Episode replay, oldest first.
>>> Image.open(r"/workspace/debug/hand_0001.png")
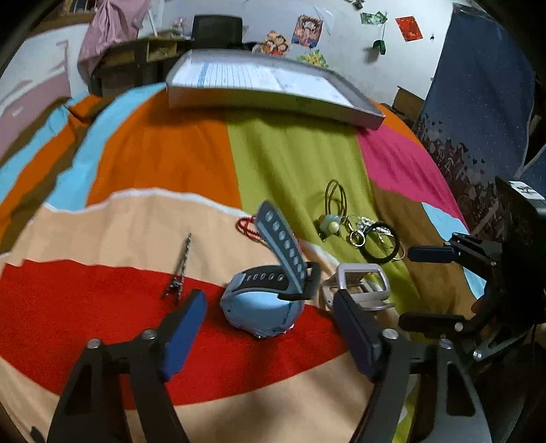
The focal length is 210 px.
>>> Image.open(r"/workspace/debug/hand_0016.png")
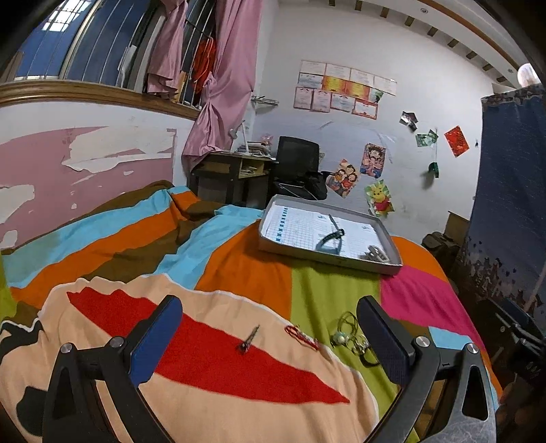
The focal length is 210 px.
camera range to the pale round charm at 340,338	310 mm.
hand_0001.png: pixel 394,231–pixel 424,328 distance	152 mm.
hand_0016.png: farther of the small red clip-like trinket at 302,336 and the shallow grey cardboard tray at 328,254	The shallow grey cardboard tray.
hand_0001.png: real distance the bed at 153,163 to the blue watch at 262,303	193 mm.
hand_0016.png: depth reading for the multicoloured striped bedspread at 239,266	439 mm.
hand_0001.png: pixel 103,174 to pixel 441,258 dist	412 mm.
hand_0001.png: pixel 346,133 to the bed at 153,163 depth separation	93 mm.
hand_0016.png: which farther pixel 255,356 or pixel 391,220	Pixel 391,220.
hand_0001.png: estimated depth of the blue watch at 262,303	137 mm.
